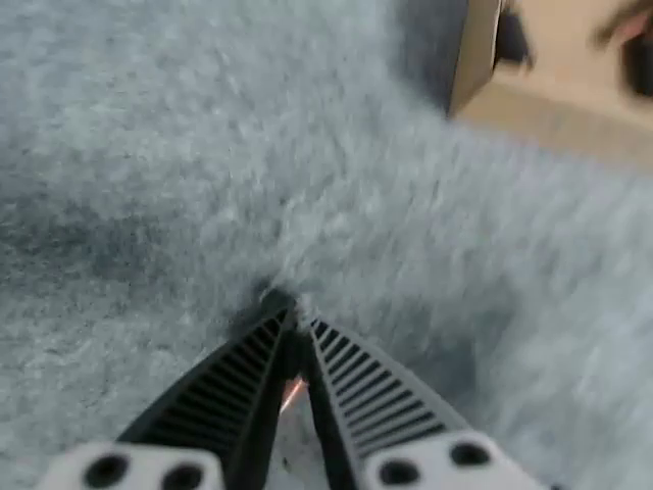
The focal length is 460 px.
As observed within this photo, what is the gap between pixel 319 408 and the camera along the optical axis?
10.3 cm

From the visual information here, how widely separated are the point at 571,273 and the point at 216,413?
204 millimetres

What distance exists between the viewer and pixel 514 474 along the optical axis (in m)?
0.069

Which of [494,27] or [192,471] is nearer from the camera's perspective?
[192,471]

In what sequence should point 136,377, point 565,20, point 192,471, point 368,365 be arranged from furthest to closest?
point 565,20
point 136,377
point 368,365
point 192,471

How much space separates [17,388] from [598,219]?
0.938 feet

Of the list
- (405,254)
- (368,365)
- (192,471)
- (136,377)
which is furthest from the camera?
(405,254)

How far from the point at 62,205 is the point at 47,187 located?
11mm

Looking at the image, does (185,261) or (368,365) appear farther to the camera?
(185,261)

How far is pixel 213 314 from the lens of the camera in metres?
0.210

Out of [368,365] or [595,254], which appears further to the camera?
[595,254]

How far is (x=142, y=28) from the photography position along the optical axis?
233 millimetres

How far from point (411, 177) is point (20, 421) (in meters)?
0.208

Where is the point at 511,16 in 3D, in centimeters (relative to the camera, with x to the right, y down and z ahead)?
(9.6, -11.8, 24.0)

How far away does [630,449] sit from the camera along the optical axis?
0.718 feet

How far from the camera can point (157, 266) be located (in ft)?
0.693

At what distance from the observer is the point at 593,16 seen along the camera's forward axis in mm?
263

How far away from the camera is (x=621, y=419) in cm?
22.1

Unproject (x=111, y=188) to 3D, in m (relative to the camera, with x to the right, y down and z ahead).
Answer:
(-0.101, -0.026, 0.216)

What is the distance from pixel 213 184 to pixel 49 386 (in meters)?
0.113

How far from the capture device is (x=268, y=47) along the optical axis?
0.782ft

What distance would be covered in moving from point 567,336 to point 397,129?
0.133m

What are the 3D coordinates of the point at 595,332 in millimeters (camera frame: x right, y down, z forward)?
(132, 43, 227)
